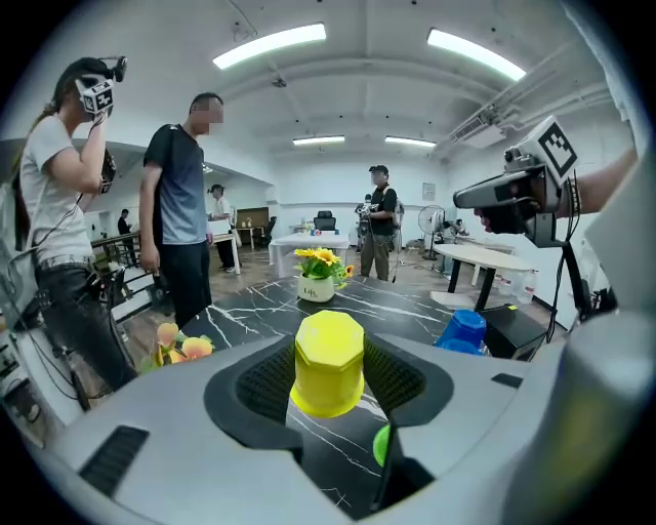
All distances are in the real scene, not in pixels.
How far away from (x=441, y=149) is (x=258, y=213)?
6.621m

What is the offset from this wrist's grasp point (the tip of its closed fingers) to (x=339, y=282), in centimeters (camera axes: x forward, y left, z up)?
(37.2, -2.7, -1.3)

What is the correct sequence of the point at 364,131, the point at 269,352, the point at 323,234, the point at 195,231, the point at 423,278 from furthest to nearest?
the point at 364,131
the point at 423,278
the point at 323,234
the point at 195,231
the point at 269,352

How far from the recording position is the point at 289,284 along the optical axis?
0.631 m

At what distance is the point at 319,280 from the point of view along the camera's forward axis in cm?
48.5

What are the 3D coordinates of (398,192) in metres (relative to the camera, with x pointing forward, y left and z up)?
(4.611, -2.300, 2.287)

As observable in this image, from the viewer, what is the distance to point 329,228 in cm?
372.1

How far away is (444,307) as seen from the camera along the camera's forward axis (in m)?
0.450

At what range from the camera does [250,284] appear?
241.6 cm

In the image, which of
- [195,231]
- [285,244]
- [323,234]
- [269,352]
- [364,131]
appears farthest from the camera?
[364,131]

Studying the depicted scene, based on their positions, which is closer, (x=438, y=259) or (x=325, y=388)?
(x=325, y=388)

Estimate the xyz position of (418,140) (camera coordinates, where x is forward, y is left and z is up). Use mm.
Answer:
(2891, -2200, 2945)

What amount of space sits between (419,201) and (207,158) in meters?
5.924

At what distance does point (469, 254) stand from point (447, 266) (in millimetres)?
1918

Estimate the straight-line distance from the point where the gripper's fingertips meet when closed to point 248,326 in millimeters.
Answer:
353

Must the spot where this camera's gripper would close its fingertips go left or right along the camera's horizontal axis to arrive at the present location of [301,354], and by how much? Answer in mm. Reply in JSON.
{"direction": "left", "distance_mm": 24}

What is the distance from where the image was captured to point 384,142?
3.813 m

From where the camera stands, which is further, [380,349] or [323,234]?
[323,234]

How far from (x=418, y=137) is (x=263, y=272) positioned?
17.646 ft

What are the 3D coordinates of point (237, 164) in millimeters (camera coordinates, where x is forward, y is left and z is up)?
(3069, 2208, 2349)

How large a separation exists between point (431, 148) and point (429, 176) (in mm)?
961

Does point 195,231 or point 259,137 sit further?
point 259,137

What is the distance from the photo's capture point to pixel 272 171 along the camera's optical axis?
15.341ft

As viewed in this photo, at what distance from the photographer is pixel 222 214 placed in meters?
2.552

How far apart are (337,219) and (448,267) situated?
3.630 meters

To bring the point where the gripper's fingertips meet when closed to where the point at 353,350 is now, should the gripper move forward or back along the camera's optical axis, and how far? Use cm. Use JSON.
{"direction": "back", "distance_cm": 2.6}

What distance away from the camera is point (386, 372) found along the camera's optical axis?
0.066 metres
